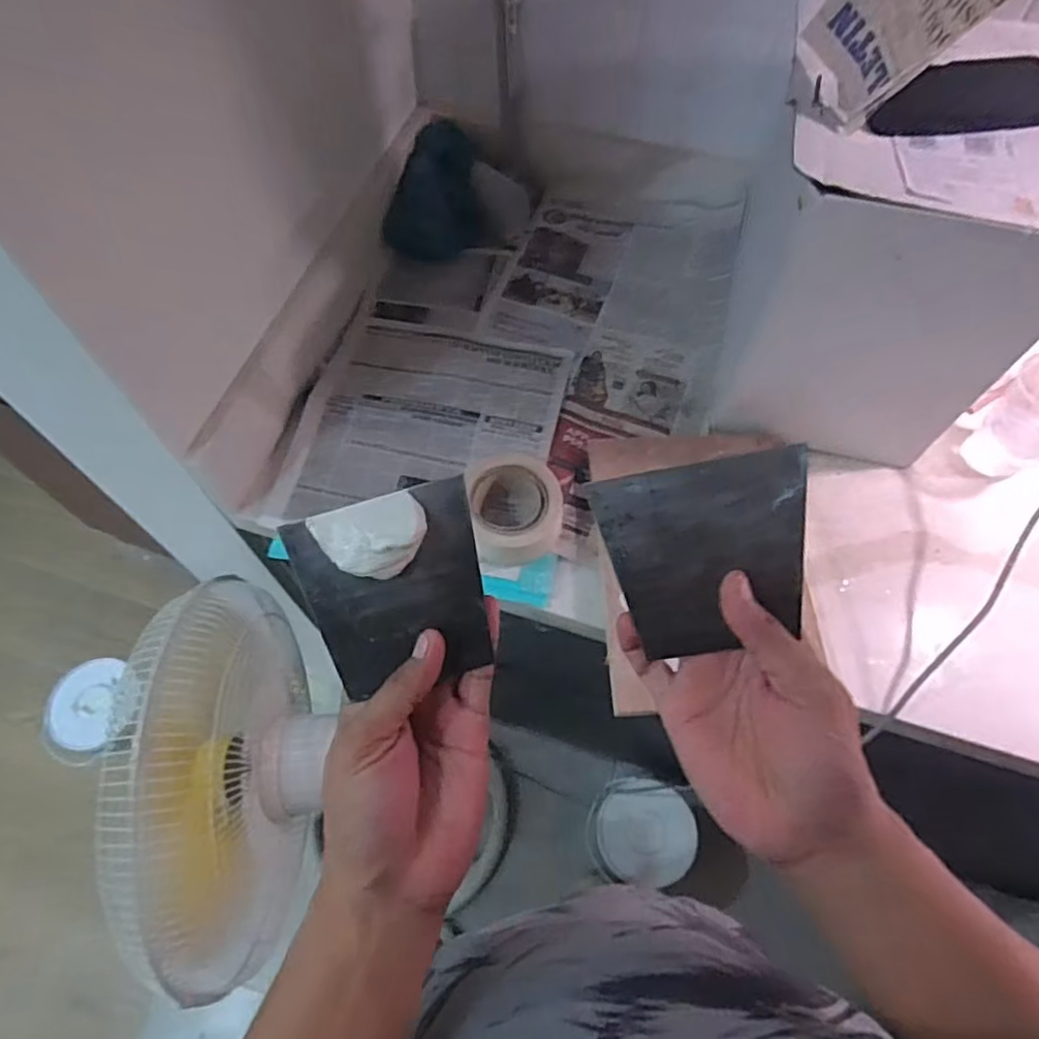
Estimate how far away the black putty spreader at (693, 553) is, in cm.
33.9
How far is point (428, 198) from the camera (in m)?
0.85
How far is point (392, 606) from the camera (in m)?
0.33
